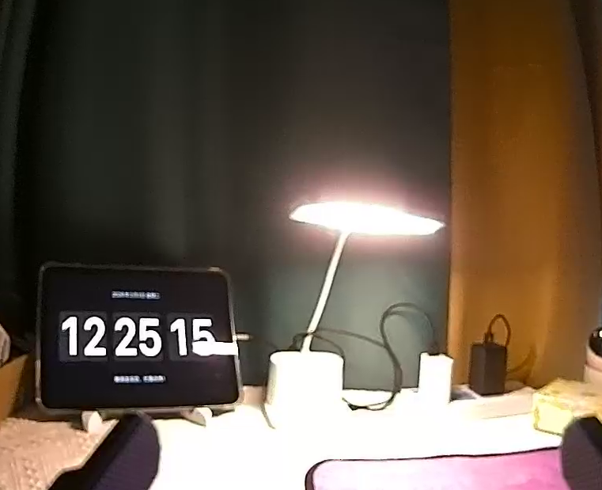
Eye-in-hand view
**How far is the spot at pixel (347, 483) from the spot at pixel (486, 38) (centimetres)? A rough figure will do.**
61

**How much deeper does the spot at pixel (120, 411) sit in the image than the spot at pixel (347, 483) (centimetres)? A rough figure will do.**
10

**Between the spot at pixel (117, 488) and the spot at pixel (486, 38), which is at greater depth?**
spot at pixel (486, 38)

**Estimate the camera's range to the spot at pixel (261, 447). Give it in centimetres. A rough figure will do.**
48

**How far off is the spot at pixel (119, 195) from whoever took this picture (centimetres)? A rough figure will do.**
61

